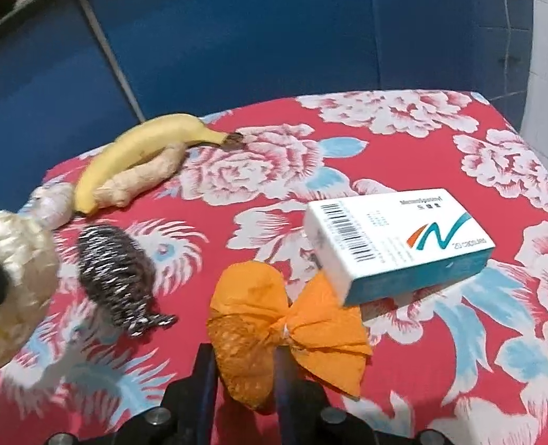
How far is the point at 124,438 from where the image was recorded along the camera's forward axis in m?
0.057

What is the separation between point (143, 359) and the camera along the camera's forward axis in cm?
15.1

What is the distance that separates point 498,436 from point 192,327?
0.162m

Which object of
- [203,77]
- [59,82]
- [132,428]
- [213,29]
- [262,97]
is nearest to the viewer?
[132,428]

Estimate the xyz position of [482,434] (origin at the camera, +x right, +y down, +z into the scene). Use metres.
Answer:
(0.092, 0.083, 0.093)

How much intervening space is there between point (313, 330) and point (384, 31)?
0.640 metres

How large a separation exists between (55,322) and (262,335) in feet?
0.540

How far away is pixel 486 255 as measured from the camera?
140 mm

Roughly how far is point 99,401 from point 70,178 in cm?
29.9

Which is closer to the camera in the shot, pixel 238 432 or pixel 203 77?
pixel 238 432

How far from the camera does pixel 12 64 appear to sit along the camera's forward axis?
0.318m

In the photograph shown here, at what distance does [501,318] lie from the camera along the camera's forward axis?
12.8 centimetres

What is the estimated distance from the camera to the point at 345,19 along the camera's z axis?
50.3 cm

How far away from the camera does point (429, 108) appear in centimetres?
27.6

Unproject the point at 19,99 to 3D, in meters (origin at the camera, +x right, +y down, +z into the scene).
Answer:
(-0.372, -0.206, 0.354)

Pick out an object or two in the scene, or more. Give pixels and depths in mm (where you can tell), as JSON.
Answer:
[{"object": "steel wool scourer", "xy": [116, 271], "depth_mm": 161}, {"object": "orange mesh wad", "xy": [248, 350]}]

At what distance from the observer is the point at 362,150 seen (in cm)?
24.1

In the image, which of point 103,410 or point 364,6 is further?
point 364,6
